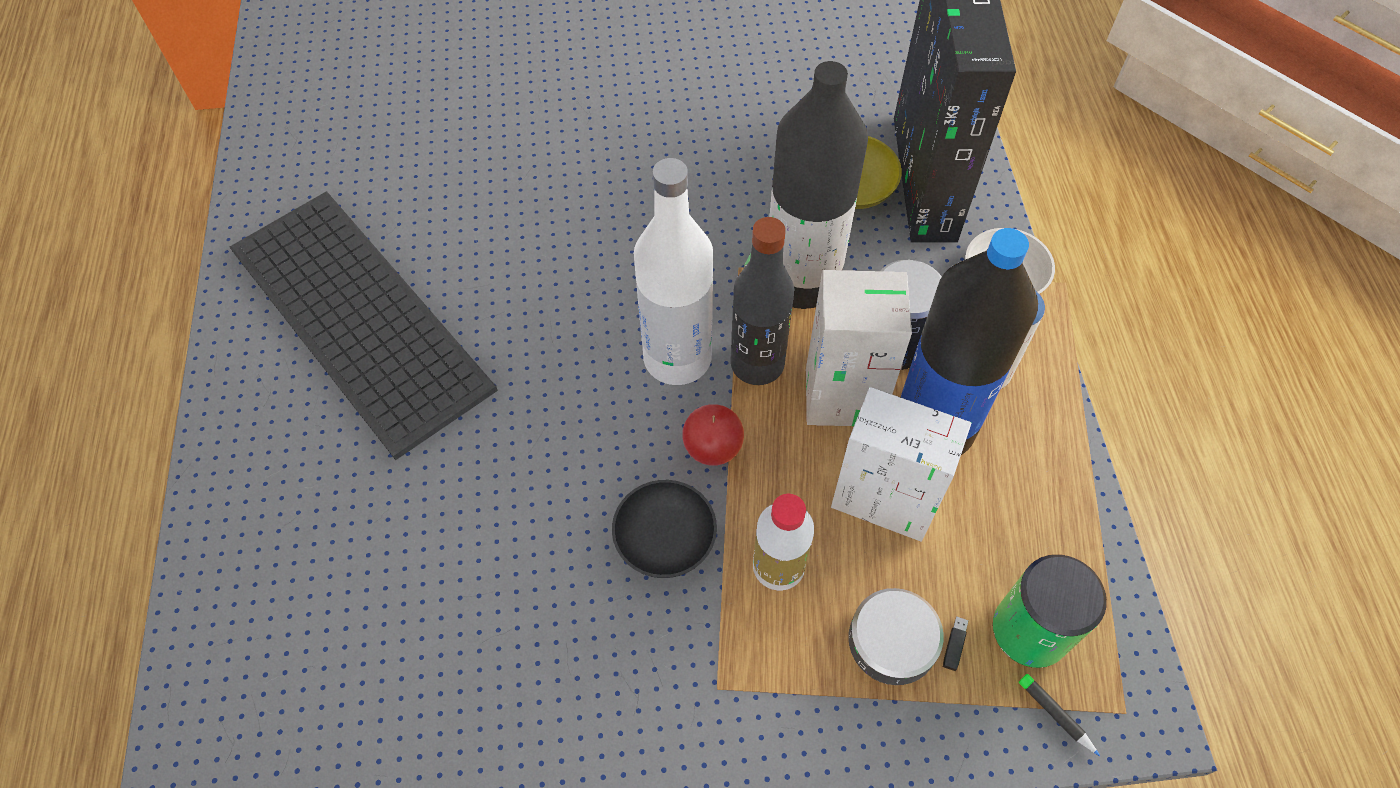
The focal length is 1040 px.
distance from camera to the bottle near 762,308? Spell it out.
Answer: forty inches
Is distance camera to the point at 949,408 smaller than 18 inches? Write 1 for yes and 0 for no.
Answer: 0
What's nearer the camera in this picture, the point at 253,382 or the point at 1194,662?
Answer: the point at 253,382
